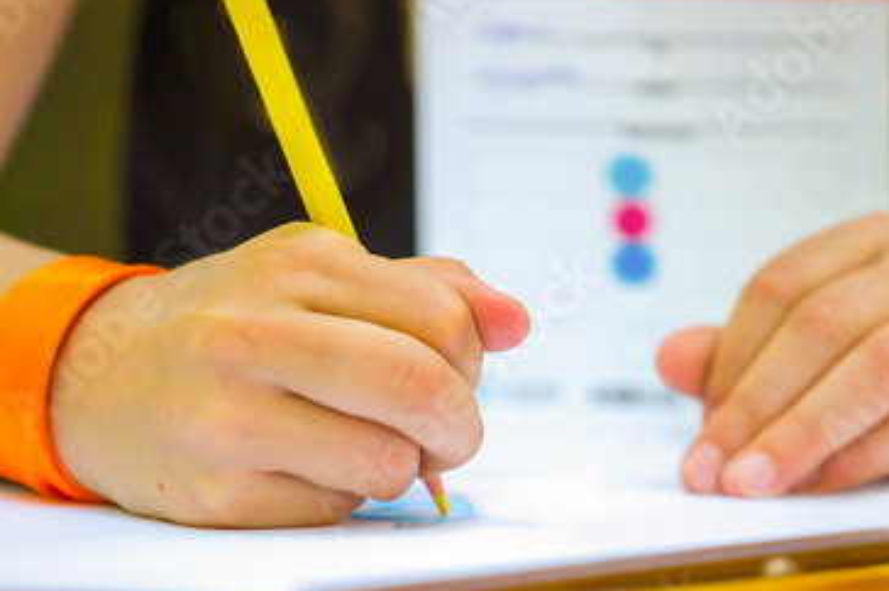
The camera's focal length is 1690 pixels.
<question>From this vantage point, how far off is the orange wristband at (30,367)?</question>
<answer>0.394 meters</answer>
